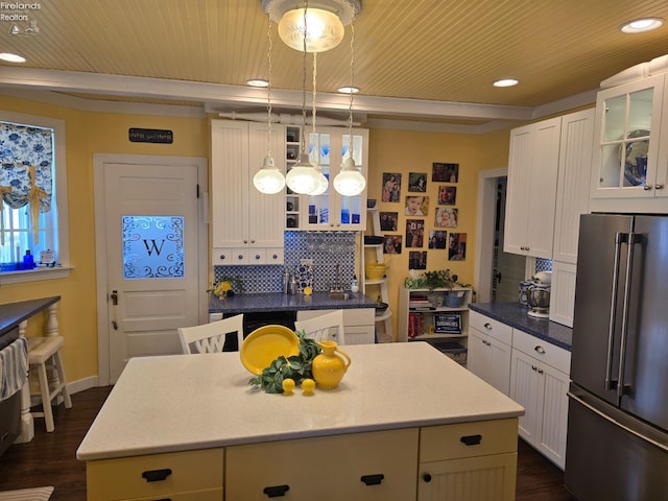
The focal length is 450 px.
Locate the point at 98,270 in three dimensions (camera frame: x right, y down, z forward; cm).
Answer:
(-219, 19, 414)

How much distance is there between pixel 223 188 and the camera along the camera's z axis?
3914 millimetres

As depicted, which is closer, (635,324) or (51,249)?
(635,324)

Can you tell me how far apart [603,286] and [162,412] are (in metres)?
2.25

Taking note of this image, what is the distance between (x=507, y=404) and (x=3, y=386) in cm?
295

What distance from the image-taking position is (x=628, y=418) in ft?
7.23

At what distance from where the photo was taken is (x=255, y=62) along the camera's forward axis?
9.39ft

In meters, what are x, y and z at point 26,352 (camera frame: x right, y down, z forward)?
(-2.14, 0.71, 3.10)

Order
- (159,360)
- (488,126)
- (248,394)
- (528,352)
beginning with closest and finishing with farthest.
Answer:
(248,394)
(159,360)
(528,352)
(488,126)

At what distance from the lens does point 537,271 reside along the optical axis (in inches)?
155

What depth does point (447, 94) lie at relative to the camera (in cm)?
361

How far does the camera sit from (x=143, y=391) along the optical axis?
2.00 meters

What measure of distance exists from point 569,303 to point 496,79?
5.41 feet

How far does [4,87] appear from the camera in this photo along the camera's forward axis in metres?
3.36

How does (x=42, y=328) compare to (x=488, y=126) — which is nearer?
(x=42, y=328)

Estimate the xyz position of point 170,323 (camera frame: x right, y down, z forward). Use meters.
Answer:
(-1.59, 0.71, 4.33)

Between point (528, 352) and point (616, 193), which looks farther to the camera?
point (528, 352)

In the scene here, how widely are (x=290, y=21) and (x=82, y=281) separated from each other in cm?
330

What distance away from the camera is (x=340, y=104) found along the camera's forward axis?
3740 mm

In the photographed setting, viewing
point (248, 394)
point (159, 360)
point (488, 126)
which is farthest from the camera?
point (488, 126)

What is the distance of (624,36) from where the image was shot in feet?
7.72

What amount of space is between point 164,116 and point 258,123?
939 millimetres

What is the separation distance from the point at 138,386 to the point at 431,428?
4.35 feet
